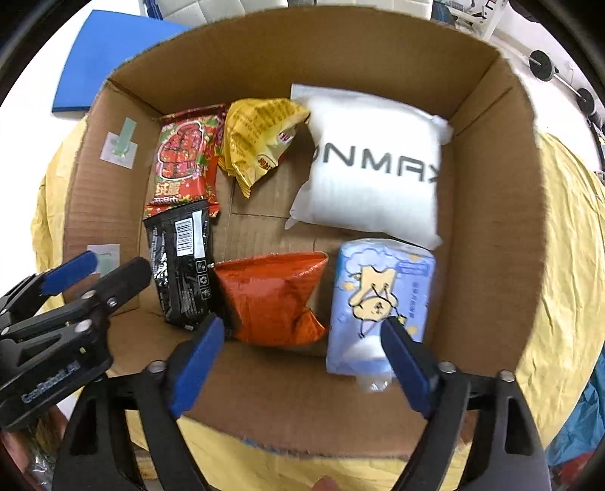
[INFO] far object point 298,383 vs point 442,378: point 298,383
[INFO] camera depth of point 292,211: 145 millimetres
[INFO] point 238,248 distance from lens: 198 millimetres
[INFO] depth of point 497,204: 104 millimetres
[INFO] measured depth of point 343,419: 112 millimetres
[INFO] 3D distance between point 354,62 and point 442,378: 191 millimetres
